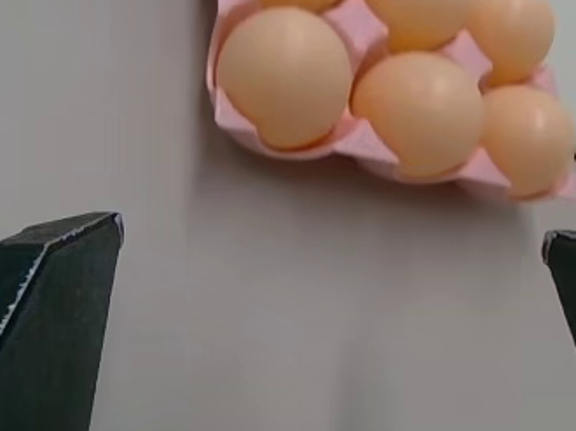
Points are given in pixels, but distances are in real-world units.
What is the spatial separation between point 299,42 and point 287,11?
0.01m

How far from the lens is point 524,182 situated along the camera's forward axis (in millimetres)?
224

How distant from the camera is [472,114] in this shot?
0.677 feet

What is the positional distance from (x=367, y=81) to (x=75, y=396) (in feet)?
0.49

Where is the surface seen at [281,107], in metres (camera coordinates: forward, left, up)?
(0.184, 0.002, 0.029)

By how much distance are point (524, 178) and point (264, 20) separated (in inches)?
3.93

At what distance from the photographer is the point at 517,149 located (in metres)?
0.22

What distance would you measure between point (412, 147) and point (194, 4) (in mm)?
93

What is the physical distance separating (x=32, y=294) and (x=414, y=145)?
15.0 centimetres

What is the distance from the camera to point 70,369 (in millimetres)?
80

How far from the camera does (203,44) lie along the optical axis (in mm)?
229

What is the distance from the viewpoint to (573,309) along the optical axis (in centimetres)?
9.8

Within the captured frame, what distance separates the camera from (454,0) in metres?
0.22

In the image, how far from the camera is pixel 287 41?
0.606ft

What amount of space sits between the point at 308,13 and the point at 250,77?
0.091 feet

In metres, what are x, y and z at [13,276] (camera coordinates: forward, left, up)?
(0.070, 0.028, -0.006)

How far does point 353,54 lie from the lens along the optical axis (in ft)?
0.69

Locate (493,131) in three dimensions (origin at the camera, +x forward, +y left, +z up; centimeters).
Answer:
(22.1, -6.6, 2.7)
